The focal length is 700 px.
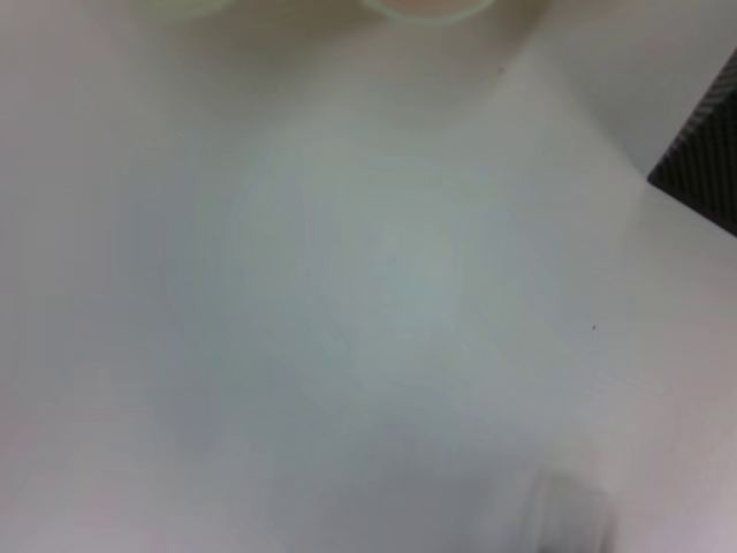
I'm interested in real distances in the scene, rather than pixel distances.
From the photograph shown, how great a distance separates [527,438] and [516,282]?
0.04 metres

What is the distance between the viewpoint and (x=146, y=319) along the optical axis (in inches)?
8.19

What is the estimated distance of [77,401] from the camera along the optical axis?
205 mm

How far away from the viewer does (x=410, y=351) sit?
7.91 inches

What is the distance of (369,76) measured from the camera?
0.22m

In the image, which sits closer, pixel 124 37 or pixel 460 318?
pixel 460 318

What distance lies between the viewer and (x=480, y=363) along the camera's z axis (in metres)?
0.20

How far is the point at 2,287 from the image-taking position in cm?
21.2

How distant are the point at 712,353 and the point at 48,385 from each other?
0.19m

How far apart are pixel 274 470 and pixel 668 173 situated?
0.450 ft

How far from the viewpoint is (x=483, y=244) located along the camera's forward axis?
0.20 metres

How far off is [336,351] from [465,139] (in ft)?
0.24

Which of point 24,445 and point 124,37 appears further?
point 124,37

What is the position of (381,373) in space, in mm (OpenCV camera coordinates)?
(2, 28, 200)

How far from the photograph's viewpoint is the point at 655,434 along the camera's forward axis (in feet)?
0.63

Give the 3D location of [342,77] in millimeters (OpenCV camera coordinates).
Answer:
(-11, -63, 218)

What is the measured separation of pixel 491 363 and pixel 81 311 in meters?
0.12

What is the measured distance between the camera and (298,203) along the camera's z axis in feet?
0.69

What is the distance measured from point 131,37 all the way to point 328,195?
83 mm

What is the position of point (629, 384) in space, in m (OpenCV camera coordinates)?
(0.070, 0.030, 0.195)

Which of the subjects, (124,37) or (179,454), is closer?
(179,454)
